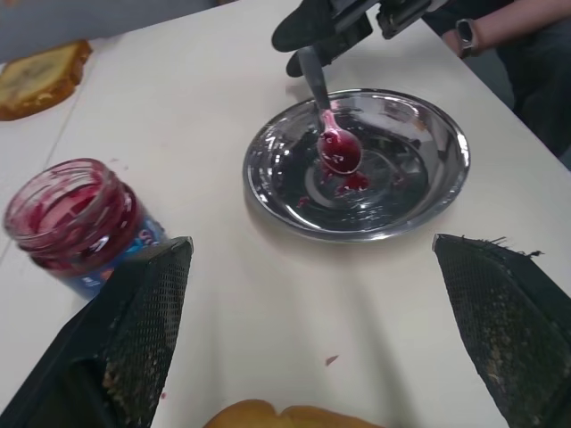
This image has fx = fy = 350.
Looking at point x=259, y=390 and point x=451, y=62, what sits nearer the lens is point x=259, y=390.
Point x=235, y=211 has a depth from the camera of 24.9 centimetres.
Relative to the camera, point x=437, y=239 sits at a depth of 10.4 centimetres.
